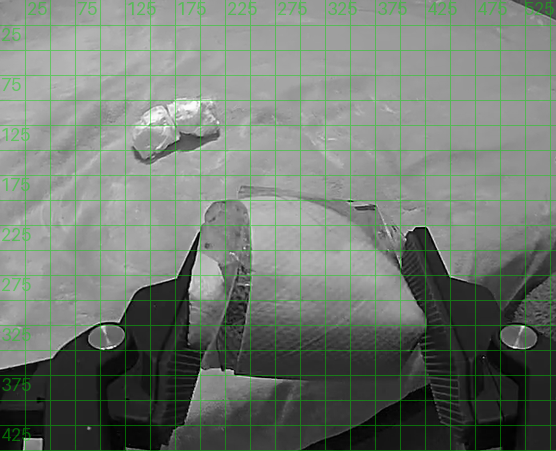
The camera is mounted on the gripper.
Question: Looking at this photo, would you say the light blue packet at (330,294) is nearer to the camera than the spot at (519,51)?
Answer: Yes

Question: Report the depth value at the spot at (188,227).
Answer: That's 47.3 cm.

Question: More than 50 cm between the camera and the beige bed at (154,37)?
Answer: Yes

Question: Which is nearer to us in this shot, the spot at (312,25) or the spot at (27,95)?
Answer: The spot at (27,95) is nearer the lens.

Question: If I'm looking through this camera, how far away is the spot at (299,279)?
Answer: 9.1 cm, roughly.

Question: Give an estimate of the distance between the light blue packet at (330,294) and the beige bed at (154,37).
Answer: Roughly 80.8 cm in a straight line.

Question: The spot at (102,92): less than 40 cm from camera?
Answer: No

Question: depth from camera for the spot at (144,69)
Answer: I'd say 70.3 cm.

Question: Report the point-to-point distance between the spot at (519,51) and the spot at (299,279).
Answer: I'd say 81.2 cm.

